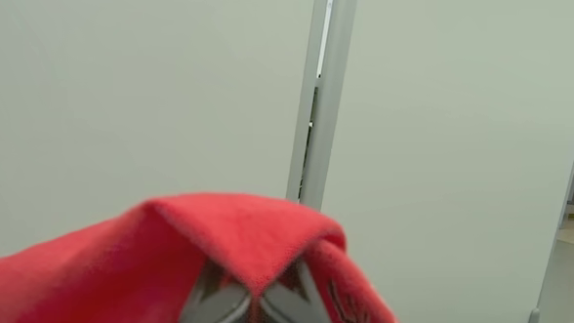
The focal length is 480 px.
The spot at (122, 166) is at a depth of 60cm.
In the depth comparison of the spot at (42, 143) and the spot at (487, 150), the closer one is the spot at (42, 143).
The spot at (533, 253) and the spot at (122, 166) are 121cm apart.
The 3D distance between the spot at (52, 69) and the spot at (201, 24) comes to 21cm.
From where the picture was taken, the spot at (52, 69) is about 53cm away.
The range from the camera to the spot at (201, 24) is 64cm.
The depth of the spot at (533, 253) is 137cm.
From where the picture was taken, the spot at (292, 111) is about 77cm away.
